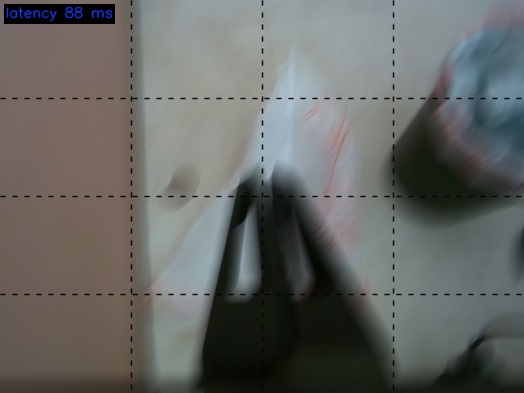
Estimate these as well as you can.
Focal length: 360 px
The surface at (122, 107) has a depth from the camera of 25.3 in.
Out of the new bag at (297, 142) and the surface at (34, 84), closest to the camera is the surface at (34, 84).
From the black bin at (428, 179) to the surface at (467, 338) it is 11.7 in.
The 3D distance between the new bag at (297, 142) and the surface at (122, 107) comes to 12.9 in.
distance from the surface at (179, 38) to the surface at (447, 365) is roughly 34.8 in
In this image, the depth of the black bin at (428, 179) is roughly 24.1 in.
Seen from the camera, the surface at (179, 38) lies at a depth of 34.0 in.
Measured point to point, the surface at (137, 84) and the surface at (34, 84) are 18.2 in apart.
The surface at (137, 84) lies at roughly 31.0 in from the camera.
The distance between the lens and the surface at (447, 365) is 25.1 in.
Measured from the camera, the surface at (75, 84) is 17.5 in away.
